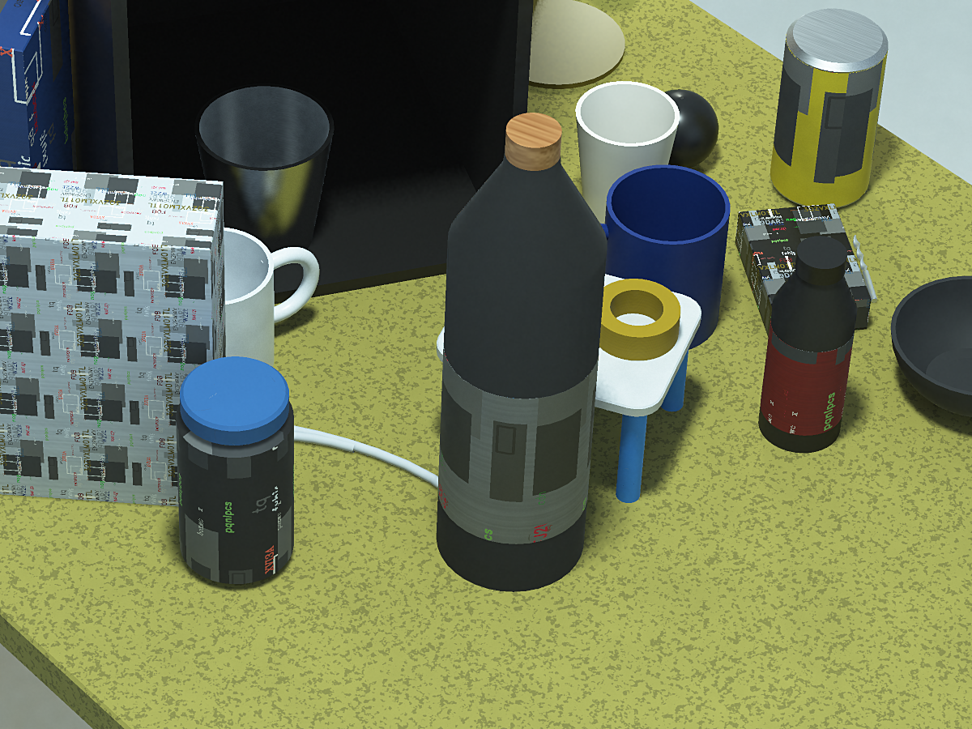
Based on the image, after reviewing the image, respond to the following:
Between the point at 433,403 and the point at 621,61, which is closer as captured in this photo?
the point at 433,403

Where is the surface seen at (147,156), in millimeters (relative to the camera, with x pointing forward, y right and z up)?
(2339, -224, 137)

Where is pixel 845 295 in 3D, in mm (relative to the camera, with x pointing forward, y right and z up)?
(2103, 213, 41)

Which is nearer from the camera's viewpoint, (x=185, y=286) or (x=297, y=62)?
(x=185, y=286)

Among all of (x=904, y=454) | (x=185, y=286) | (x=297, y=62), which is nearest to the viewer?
(x=185, y=286)

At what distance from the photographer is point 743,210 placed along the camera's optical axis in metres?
2.336

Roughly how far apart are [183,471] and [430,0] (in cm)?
46.9

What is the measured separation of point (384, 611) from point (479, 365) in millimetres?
181

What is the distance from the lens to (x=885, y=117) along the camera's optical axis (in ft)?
11.673

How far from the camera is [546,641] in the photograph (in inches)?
80.47

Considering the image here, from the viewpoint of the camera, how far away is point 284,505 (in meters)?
2.039

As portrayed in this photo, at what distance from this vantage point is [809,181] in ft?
7.612

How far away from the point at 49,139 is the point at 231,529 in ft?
1.091

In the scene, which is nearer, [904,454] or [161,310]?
[161,310]

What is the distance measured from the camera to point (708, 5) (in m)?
3.685

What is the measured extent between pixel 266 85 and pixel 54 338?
30.1 centimetres

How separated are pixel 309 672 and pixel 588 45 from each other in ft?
2.013

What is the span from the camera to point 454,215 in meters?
2.306

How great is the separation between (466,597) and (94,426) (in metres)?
0.240

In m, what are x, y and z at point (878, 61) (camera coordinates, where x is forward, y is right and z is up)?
(2.266, 0.251, 0.194)

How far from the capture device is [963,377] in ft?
7.275

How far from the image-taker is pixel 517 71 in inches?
85.89

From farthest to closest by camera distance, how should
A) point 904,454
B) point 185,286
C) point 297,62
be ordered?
point 297,62, point 904,454, point 185,286
